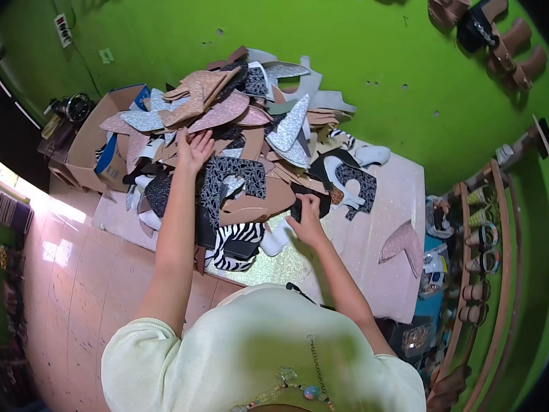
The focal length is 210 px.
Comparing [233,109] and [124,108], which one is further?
[124,108]

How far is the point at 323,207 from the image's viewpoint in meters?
0.619

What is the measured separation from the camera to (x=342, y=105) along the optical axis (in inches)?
23.16

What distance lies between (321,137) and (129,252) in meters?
1.445

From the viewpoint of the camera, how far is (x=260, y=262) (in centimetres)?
58.2

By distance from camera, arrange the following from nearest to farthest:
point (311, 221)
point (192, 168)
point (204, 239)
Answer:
point (192, 168) → point (311, 221) → point (204, 239)

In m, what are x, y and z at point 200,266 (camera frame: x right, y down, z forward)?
(-0.204, 0.170, 0.543)

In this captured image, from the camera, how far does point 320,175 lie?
24.24 inches

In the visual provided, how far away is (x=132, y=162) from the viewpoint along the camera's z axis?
0.528 metres

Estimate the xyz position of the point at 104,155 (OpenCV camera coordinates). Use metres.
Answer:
(-0.488, -0.144, 0.450)

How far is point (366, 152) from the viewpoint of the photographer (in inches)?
27.00

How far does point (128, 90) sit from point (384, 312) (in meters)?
1.298

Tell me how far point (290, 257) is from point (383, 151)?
49.5 centimetres

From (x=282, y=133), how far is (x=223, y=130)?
161 millimetres

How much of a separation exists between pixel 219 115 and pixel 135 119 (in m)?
0.298

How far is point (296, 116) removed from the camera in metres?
0.551

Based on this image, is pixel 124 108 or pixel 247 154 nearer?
pixel 247 154

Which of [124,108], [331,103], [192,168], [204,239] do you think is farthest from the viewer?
[124,108]

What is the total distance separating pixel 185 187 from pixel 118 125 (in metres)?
0.370

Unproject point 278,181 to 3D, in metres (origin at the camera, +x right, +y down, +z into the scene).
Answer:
(0.011, -0.071, 0.609)

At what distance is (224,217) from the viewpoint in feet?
1.724

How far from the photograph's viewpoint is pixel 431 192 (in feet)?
2.491

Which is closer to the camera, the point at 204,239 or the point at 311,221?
the point at 311,221
